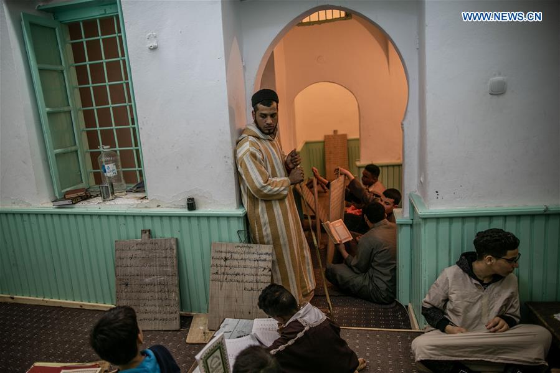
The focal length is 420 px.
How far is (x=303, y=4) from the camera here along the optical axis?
12.0ft

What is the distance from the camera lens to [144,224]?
3.97 metres

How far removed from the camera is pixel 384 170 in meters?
7.20

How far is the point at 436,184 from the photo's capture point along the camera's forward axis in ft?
10.7

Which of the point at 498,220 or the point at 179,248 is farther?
the point at 179,248

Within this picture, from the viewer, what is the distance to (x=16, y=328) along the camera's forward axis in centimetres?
407

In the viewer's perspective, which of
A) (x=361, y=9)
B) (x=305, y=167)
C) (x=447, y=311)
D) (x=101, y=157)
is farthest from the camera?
(x=305, y=167)

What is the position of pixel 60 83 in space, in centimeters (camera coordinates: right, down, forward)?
(-223, -105, 429)

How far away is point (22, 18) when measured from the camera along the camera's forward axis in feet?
12.5

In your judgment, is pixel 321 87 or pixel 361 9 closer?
pixel 361 9

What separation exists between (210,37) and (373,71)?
4.52m

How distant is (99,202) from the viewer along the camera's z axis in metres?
4.15

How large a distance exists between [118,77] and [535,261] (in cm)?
486

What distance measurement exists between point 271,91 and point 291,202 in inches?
40.0

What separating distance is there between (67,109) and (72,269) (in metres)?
1.63

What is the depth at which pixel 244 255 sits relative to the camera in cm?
370

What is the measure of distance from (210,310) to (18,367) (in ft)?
5.29

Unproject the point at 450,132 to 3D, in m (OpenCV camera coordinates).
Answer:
(1.28, -0.41, 3.18)

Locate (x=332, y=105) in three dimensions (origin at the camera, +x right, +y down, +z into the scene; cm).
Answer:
(139, -216, 1125)

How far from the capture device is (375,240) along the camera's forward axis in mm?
4219

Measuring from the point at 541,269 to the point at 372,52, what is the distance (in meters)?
5.12

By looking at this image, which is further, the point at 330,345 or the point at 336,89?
the point at 336,89

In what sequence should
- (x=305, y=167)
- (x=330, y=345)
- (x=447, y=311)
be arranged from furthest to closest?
1. (x=305, y=167)
2. (x=447, y=311)
3. (x=330, y=345)
